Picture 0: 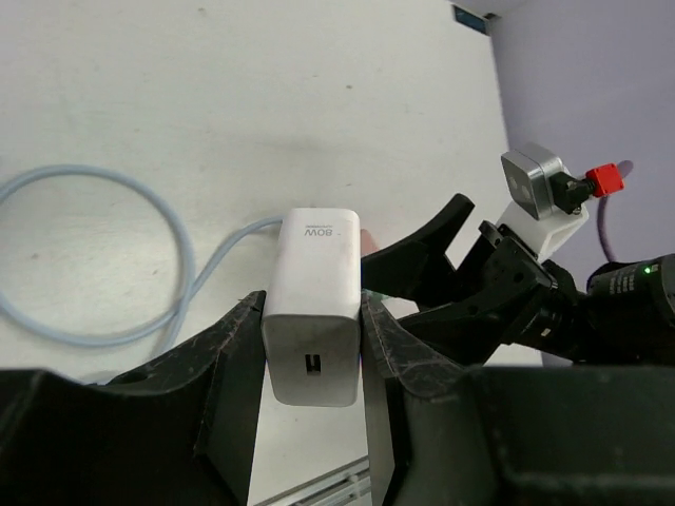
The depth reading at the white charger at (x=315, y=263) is 13.9 centimetres.
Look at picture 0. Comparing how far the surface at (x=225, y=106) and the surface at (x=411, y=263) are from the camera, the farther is the surface at (x=225, y=106).
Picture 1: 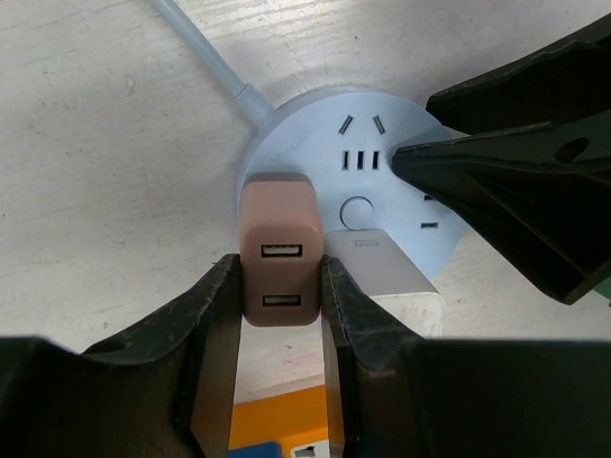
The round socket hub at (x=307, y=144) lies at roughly 17.5 centimetres from the camera.
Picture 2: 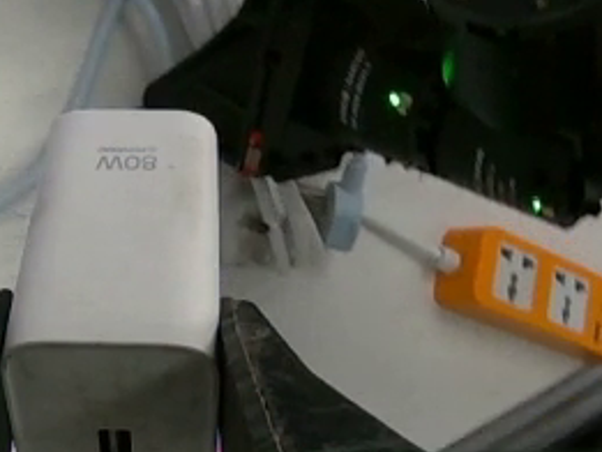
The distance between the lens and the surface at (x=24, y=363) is 12.2 centimetres.
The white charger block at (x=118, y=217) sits 13.9 centimetres from the camera.
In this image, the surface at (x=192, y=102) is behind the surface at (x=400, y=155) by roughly 5.4 centimetres.
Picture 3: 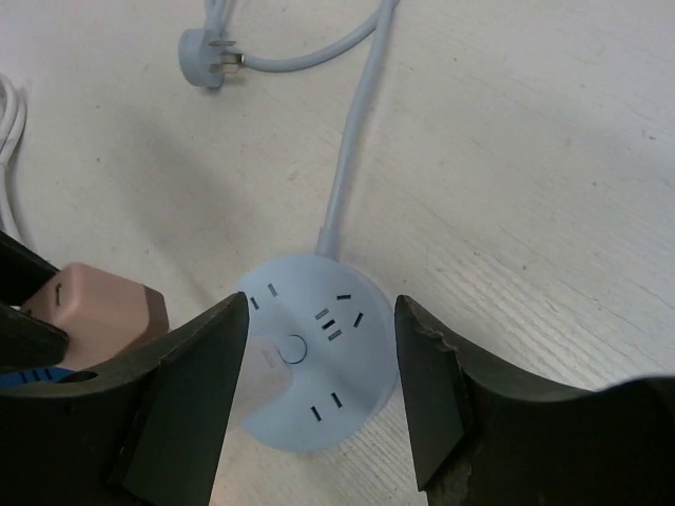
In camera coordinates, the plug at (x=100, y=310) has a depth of 15.8 centimetres.
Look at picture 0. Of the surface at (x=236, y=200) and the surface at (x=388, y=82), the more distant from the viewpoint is the surface at (x=388, y=82).
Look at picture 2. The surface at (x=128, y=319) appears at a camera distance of 12.5 centimetres.
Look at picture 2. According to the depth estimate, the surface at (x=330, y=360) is 50.9 centimetres from the camera.
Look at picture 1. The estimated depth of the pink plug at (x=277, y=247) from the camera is 13.7 centimetres.
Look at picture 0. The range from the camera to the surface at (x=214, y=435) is 8.0 centimetres.
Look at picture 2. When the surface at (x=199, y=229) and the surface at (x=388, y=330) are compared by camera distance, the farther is the surface at (x=388, y=330).
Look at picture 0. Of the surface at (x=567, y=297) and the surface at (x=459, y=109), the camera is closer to the surface at (x=567, y=297).
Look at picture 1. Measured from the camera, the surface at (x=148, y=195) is 20.1 centimetres away.
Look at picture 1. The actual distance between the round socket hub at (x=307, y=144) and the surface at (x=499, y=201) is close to 7.4 centimetres.
